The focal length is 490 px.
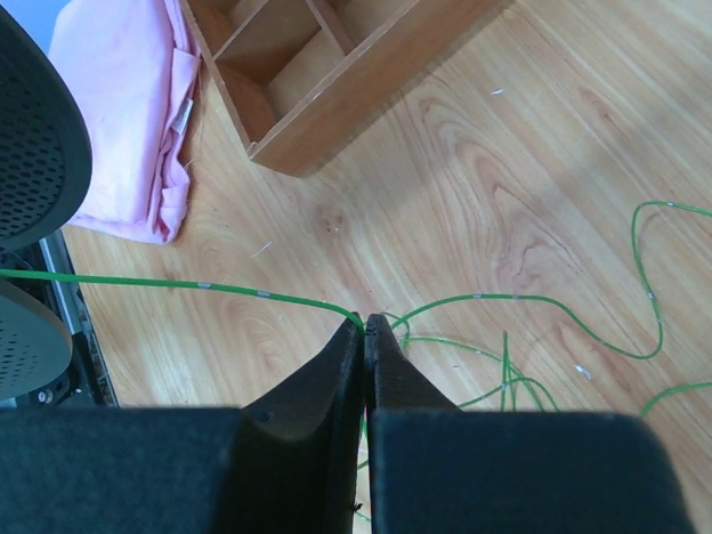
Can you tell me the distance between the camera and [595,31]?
0.26 metres

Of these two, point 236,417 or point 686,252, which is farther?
point 686,252

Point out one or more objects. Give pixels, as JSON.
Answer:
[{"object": "cable", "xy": [652, 298]}]

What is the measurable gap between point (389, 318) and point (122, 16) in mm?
367

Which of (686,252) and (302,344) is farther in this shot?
(302,344)

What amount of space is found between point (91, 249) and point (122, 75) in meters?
0.17

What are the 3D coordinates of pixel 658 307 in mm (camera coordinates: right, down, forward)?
(148, 20, 230)

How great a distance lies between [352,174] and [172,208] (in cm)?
17.0

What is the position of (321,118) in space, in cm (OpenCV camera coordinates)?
(-2.2, -9.5, 31.4)

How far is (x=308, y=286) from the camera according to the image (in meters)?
0.35

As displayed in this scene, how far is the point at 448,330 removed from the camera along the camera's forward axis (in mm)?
289

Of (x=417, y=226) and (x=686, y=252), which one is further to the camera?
(x=417, y=226)

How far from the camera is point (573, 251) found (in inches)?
9.98

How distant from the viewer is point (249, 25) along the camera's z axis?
0.34 m

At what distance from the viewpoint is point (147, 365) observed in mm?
437

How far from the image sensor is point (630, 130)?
243 millimetres

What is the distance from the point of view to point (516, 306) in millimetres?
268

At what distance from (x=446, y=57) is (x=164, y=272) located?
0.957ft
